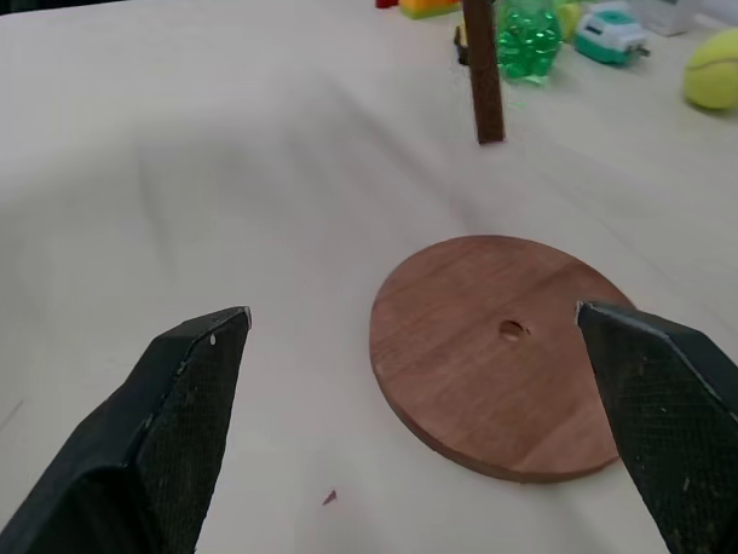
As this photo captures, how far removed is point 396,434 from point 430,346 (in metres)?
0.045

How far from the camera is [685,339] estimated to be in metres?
0.075

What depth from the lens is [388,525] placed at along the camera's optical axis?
186 mm

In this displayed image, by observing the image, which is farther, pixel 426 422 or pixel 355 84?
pixel 355 84

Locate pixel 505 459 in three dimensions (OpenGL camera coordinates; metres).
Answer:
(0.056, -0.075, -0.195)

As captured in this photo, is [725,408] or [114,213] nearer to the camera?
[725,408]

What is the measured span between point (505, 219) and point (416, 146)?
10.2 centimetres

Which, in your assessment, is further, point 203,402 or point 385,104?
point 385,104

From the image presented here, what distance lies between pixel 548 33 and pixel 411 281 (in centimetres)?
30.9

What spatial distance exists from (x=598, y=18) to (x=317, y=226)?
0.392 meters

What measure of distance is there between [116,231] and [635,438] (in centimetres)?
30.7

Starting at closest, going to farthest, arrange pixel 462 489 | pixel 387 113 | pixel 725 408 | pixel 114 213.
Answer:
1. pixel 725 408
2. pixel 462 489
3. pixel 114 213
4. pixel 387 113

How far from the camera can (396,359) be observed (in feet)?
0.745

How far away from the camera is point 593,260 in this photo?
290mm

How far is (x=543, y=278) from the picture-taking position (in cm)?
26.3

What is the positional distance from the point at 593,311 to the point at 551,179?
10.88 inches

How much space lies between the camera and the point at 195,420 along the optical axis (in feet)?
0.239

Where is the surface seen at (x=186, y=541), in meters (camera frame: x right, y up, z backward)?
(-0.027, -0.039, -0.069)

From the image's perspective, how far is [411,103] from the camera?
1.396 ft

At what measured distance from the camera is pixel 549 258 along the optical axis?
275 mm

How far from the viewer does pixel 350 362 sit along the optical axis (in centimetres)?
23.9

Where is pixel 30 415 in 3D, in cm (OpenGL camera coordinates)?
(-15.7, -6.4, -21.8)

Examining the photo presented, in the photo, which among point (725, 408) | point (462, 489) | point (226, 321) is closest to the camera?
point (725, 408)
